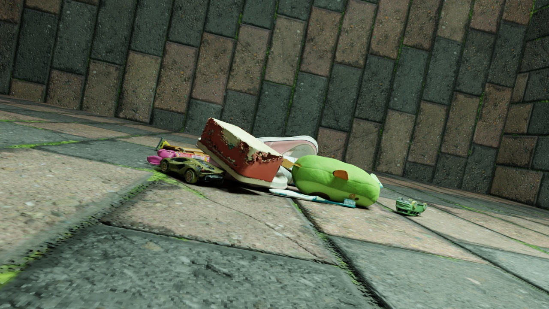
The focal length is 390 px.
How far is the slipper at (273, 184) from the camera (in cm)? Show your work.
Edges: (197, 147), (287, 180)
Real size parallel to the image plane ~ 20.9 cm
Size in pixels = sqrt((287 - 197)**2 + (180 - 147)**2) = 96 px
Depth = focal length * real size / size in pixels = 390 * 20.9 / 96 = 84.9 cm
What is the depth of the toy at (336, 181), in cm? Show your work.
Edges: (291, 169), (380, 190)
Real size parallel to the image plane ~ 19.6 cm
Size in pixels = sqrt((380 - 291)**2 + (190 - 169)**2) = 91 px
Depth = focal length * real size / size in pixels = 390 * 19.6 / 91 = 84.0 cm
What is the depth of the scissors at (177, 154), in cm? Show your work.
Edges: (146, 159), (209, 156)
Real size parallel to the image plane ~ 12.9 cm
Size in pixels = sqrt((209 - 146)**2 + (159 - 156)**2) = 63 px
Depth = focal length * real size / size in pixels = 390 * 12.9 / 63 = 79.9 cm
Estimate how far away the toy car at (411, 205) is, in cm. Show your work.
Edges: (396, 200), (426, 208)
Real size parallel to the image plane ~ 7.1 cm
Size in pixels = sqrt((426 - 396)**2 + (208 - 200)**2) = 31 px
Depth = focal length * real size / size in pixels = 390 * 7.1 / 31 = 89.3 cm
